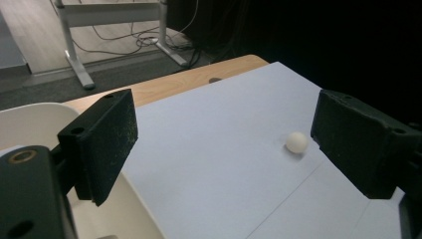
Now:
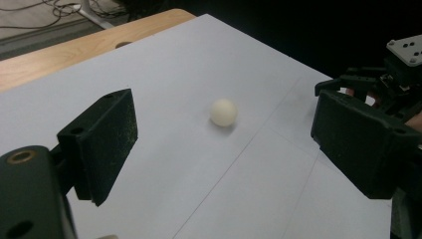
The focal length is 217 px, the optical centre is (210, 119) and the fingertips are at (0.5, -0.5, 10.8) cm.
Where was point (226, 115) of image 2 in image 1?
[299, 144]
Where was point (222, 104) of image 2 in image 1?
[296, 135]
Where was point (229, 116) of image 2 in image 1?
[302, 145]
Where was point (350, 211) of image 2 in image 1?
out of view
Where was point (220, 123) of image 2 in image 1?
[293, 150]
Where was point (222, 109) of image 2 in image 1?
[296, 140]
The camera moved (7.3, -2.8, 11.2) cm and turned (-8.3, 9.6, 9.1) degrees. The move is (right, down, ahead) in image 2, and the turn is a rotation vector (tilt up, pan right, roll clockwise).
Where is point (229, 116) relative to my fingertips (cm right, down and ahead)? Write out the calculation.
Same point in image 1: (302, 145)
Lens distortion: small
Corrected for the turn = (302, 145) rotated by (8.3, -9.6, -9.1) degrees = (262, 102)
Shift in x = 262 - 229 = 33 px
Pixels from centre = 262 - 210 = 52 px
Depth = (focal length * move right - pixels from centre * move ahead) / shift = (217 * 7.3 - 52 * 11.2) / 33 = (1584.1 - 582.4) / 33 = 1001.7 / 33 = 30.4 cm
Right of the camera = (x - centre x) * depth / focal length = (229 - 210) * 30.4 / 217 = 2.7 cm
Down from the camera = (y - centre y) * depth / focal length = (116 - 119) * 30.4 / 217 = -0.4 cm
Offset = (right, down, depth) - fingertips = (2.7, -0.4, 30.4) - (0.5, -0.5, 10.8) = (2.2, 0.1, 19.6) cm
If I closed now, would that point be between the fingertips? no
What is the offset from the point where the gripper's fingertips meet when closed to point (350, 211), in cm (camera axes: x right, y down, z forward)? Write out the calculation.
Same point in image 1: out of view, so can't triangulate
Depth: about 27.2 cm
Right of the camera: about 17.8 cm
Down from the camera: about 11.7 cm
Offset = (right, down, depth) - fingertips = (17.8, 11.7, 27.2) - (0.5, -0.5, 10.8) = (17.3, 12.2, 16.4) cm
If I closed now, would that point be between the fingertips? no
